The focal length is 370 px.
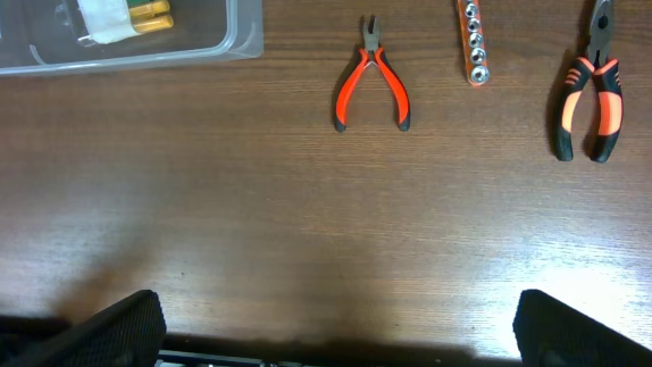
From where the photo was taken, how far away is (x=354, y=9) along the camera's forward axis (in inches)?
14.00

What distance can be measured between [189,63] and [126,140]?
0.120 meters

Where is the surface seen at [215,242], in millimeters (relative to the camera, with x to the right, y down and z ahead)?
(-127, 68, 430)

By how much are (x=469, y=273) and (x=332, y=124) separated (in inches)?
8.27

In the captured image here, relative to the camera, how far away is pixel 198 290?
446 mm

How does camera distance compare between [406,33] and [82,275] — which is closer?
[406,33]

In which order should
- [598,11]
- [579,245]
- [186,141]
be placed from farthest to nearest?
1. [186,141]
2. [579,245]
3. [598,11]

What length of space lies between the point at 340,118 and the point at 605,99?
24.0 centimetres

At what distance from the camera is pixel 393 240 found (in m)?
0.390

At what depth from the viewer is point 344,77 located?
14.51 inches

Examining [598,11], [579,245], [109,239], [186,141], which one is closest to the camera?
[598,11]

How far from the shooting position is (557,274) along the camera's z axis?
36.5 cm

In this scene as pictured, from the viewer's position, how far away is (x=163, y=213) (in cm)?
43.6

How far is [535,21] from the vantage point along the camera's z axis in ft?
1.075

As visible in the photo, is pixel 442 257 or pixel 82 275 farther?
pixel 82 275

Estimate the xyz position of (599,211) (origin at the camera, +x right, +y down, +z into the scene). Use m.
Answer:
(0.263, 0.027, 0.347)

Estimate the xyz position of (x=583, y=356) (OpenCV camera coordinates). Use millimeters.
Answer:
(49, 33, 70)

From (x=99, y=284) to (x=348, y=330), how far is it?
0.318 m

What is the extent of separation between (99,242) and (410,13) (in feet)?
1.463

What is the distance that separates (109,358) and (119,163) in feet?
1.355

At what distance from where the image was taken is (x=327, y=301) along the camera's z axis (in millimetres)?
416

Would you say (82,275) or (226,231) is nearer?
(226,231)

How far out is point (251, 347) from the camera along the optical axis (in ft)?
1.462
